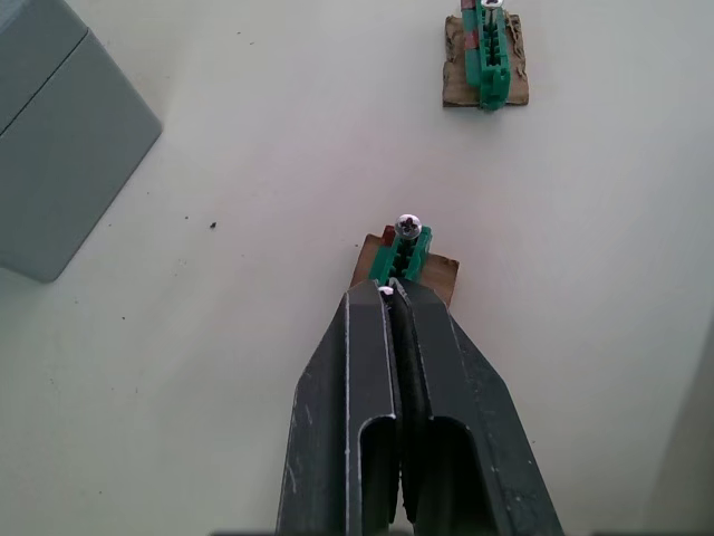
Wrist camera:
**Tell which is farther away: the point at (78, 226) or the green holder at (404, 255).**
the point at (78, 226)

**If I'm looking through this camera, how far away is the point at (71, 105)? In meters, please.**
0.125 meters

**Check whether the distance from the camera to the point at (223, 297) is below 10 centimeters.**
no

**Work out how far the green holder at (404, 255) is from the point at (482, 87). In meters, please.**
0.066 meters

